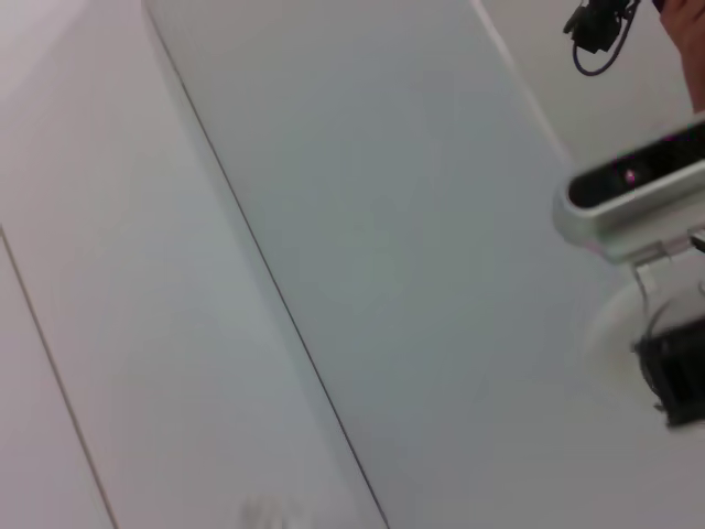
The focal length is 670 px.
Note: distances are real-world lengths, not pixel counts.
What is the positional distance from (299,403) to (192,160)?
0.303 meters

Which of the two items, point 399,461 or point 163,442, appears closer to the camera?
point 163,442

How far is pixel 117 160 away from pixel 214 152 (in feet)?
0.549

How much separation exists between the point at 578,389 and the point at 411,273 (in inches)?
8.23

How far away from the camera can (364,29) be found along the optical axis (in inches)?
28.91

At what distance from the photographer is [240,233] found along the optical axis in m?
0.787

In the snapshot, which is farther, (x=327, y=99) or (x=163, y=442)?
(x=327, y=99)

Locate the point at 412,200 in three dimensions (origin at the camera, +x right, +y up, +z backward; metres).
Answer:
(0.074, 0.074, -0.730)

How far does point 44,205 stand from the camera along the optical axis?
561mm

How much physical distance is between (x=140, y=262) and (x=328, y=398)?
0.912 feet

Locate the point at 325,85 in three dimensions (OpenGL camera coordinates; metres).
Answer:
(-0.022, 0.205, -0.756)

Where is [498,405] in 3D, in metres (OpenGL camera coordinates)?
(0.164, -0.147, -0.719)

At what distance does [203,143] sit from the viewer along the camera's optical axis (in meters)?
0.807

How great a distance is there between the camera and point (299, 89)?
76.8 cm

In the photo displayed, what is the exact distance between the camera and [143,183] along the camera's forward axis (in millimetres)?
682

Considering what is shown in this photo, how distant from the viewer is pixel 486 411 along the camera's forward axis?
2.375 ft

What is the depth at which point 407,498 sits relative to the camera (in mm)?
768

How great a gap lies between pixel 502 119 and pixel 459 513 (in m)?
0.435

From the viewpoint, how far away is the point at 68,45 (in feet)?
2.218

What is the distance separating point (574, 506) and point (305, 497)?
291 millimetres

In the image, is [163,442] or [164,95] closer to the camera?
[163,442]
